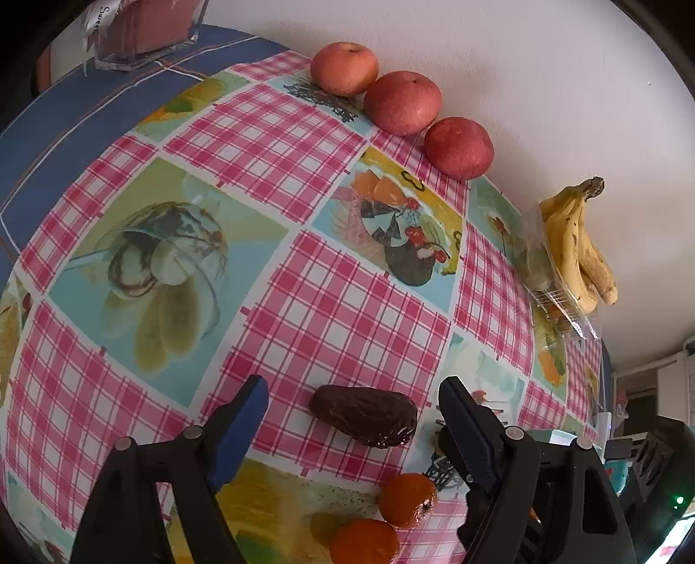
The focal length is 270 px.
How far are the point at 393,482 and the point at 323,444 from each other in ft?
0.152

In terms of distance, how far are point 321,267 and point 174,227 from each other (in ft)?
0.303

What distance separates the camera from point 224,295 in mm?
128

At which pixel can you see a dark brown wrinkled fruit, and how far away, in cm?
(365, 414), 12.1 cm

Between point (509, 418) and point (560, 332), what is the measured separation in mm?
181

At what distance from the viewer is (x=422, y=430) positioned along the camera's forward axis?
159 millimetres

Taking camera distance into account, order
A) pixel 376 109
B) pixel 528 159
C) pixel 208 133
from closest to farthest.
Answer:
pixel 208 133, pixel 376 109, pixel 528 159

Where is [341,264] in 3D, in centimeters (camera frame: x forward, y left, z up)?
(16.3, 0.6, 2.5)

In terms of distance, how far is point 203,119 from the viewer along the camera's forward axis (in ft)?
0.473

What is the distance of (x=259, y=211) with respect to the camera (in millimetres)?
148

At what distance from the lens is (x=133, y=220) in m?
0.111

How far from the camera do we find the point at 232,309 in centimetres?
12.9

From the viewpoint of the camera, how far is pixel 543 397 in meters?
0.227

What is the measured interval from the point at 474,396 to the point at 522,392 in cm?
7.7

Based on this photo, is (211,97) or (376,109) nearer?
(211,97)

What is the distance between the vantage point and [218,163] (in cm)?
14.3

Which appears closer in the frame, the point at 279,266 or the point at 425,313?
the point at 279,266

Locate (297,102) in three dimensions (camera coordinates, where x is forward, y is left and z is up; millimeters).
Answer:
(189, 50, 187)
